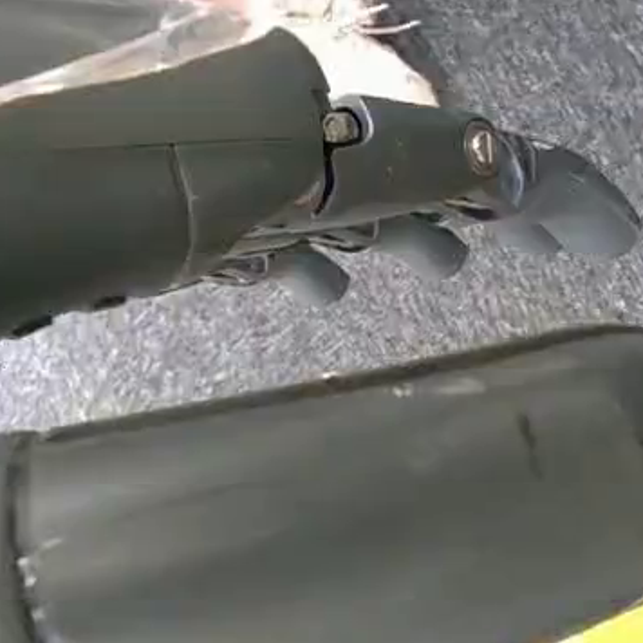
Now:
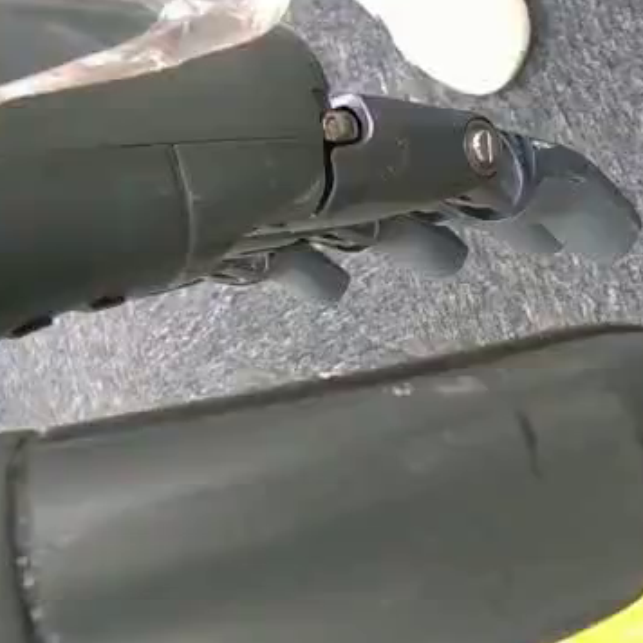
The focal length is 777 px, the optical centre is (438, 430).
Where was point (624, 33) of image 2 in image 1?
[533, 95]
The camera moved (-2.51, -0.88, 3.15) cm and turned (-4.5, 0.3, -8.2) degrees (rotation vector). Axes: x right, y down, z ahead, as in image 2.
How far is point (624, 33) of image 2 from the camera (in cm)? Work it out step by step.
Match in image 1: (533, 95)
Lens distortion: small
With the camera's turn undone = (533, 95) rotated by (4.5, -0.3, 8.2) degrees = (585, 38)
Shift in x = 585 - 624 = -39 px
Pixels from centre = 585 - 438 = 147 px
Depth = (focal length * move right - pixels from centre * move ahead) / shift = (777 * (-2.51) - 147 * 3.15) / (-39) = (-1950.27 - 463.05) / (-39) = -2413.32 / (-39) = 61.9 cm
